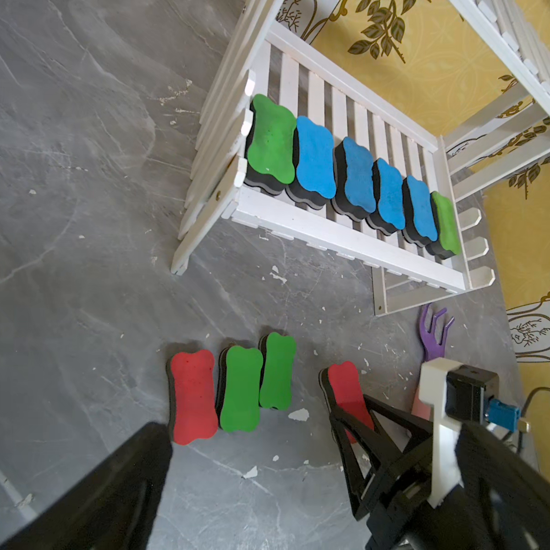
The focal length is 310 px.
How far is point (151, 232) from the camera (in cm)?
31.1
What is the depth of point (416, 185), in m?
0.339
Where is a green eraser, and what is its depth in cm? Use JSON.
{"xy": [277, 346], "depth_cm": 33.0}
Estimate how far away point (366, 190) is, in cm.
28.1
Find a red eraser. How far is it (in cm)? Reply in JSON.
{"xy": [192, 381], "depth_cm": 27.2}
